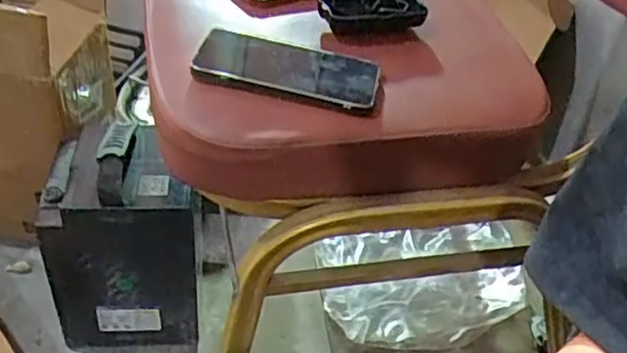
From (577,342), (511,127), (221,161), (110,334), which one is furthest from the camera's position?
(110,334)

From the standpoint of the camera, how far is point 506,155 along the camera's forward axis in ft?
1.990

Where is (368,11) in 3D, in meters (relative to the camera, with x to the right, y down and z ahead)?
(0.055, -0.166, 0.645)

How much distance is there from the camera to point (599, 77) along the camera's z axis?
1018 mm

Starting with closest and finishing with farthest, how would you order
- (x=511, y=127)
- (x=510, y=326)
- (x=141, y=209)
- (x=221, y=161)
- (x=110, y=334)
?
(x=221, y=161) → (x=511, y=127) → (x=141, y=209) → (x=110, y=334) → (x=510, y=326)

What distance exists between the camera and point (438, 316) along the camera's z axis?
988mm

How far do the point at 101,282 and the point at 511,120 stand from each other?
0.531 metres

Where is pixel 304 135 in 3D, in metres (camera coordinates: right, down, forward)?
(-0.007, -0.033, 0.520)

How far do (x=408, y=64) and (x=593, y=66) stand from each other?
1.758ft

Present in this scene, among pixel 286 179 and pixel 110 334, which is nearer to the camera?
pixel 286 179

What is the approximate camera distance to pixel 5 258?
973 mm

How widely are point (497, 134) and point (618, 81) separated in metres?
0.534

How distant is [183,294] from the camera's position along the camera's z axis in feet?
2.760

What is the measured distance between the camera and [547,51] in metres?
1.032

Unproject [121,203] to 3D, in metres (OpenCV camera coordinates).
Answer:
(-0.211, 0.029, 0.706)

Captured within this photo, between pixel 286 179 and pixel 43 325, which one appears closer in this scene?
pixel 286 179

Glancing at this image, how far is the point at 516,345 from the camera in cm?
96.0

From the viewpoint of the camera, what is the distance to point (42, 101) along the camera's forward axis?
0.785 m

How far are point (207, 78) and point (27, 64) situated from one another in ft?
1.042

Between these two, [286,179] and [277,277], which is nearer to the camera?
[286,179]

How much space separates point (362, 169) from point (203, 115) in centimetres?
14.2

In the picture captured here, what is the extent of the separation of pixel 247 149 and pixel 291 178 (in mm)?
50

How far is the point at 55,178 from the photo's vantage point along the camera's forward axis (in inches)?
29.67
